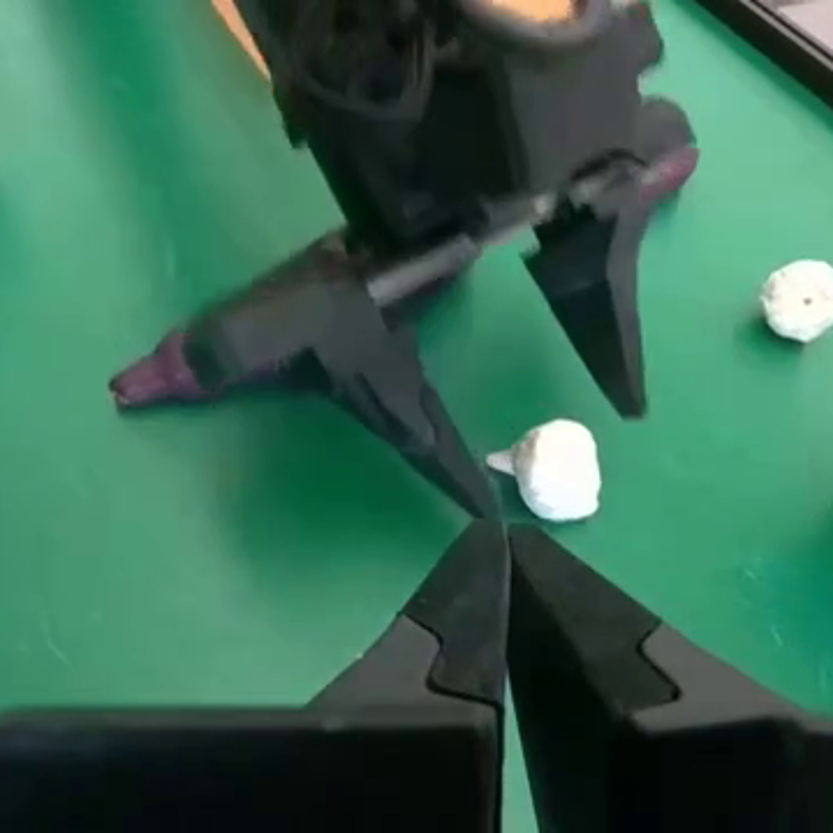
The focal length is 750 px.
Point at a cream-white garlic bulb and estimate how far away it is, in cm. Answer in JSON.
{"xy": [554, 463], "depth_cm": 25.5}
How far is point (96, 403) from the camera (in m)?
0.275
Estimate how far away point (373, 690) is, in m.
0.060
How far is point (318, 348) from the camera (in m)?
0.202
